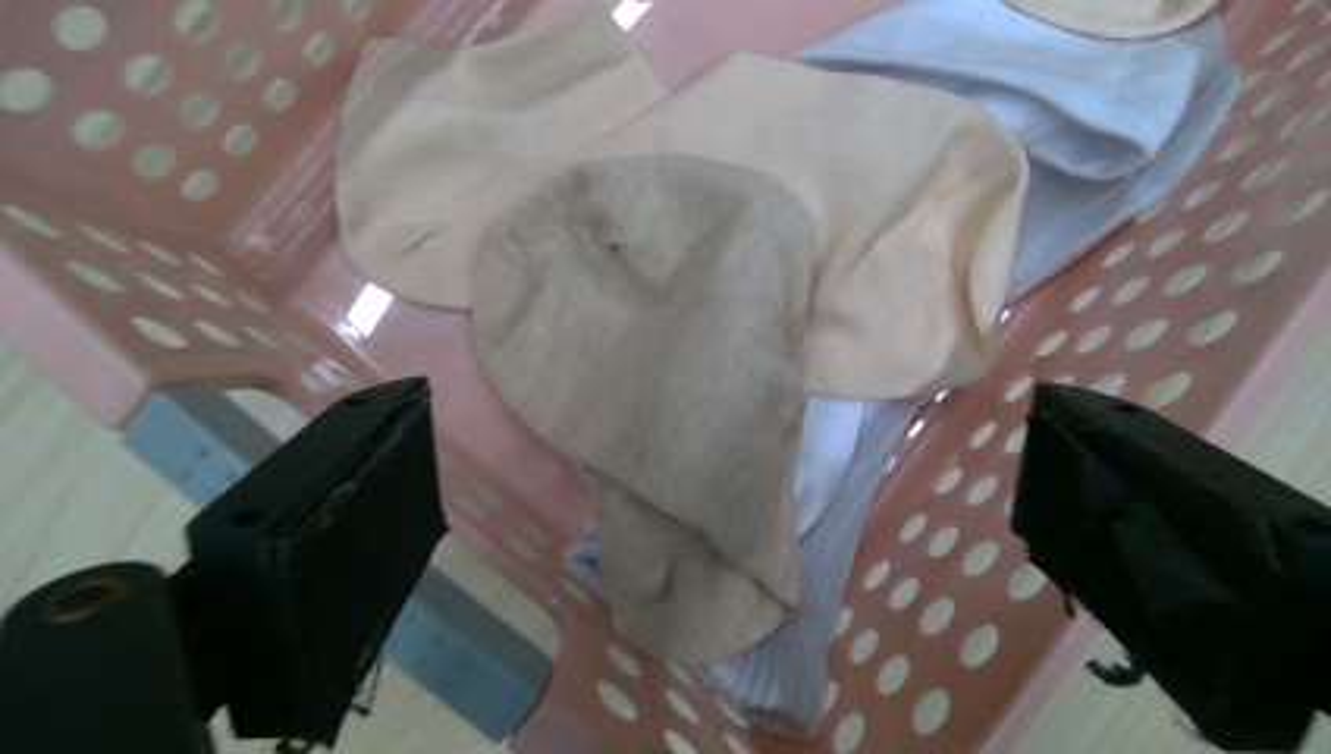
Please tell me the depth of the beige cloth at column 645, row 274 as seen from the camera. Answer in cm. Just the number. 16.9
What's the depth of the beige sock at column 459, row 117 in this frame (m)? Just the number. 0.185
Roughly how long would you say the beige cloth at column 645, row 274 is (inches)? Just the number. 4.5
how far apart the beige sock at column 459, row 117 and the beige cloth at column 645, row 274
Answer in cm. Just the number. 7.0
